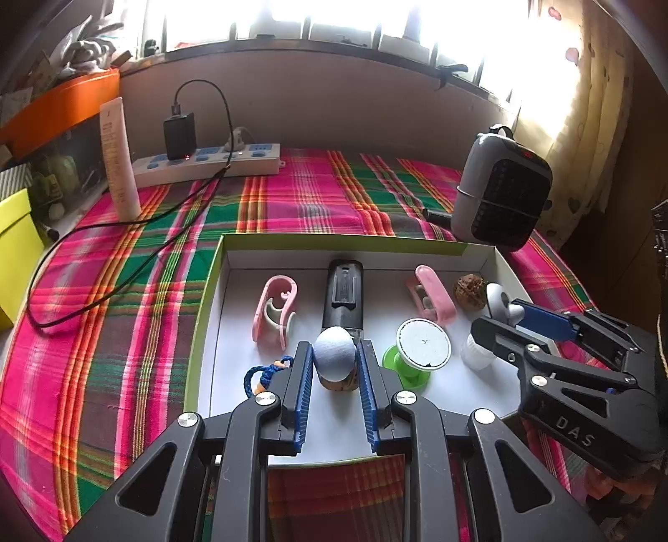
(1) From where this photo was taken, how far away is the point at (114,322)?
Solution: Approx. 14.2 cm.
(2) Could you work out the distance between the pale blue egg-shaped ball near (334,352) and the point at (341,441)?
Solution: Approx. 5.5 cm.
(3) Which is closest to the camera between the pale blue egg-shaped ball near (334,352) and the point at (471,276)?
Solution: The pale blue egg-shaped ball near (334,352).
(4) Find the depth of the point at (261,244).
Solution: Approx. 17.8 cm.
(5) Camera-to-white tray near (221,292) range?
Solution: Approx. 16.4 cm.
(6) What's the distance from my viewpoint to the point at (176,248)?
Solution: Approx. 20.4 cm.
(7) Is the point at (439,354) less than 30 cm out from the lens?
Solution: Yes.
